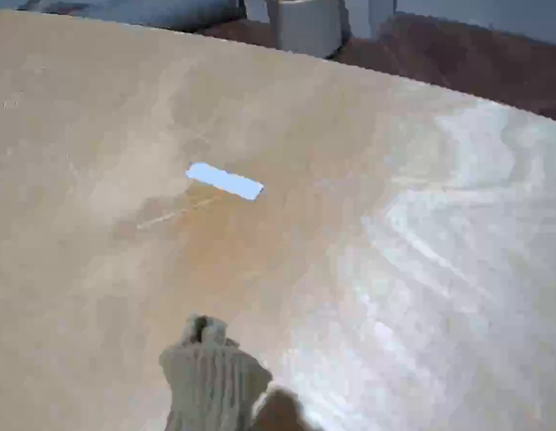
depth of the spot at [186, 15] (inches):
70.6
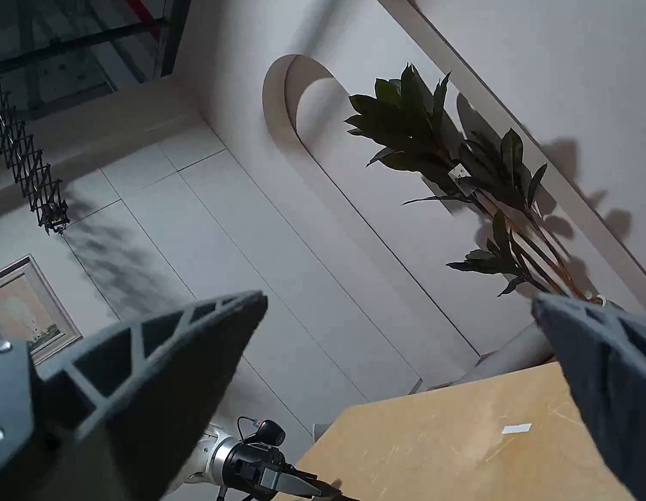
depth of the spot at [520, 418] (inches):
18.3
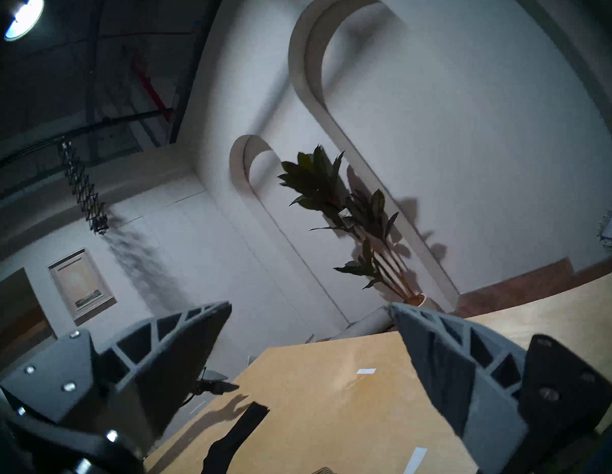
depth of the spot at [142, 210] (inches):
95.6
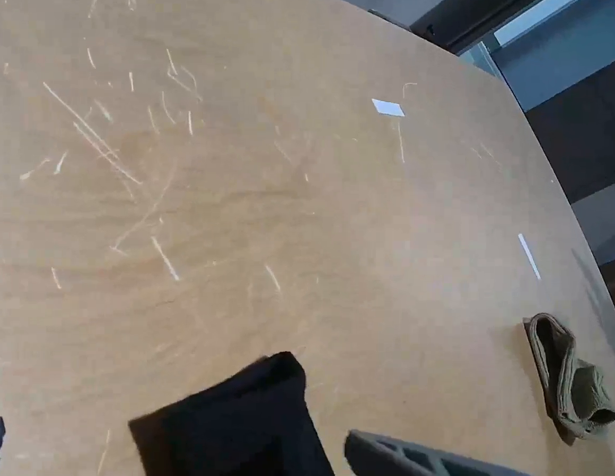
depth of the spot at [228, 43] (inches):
10.1
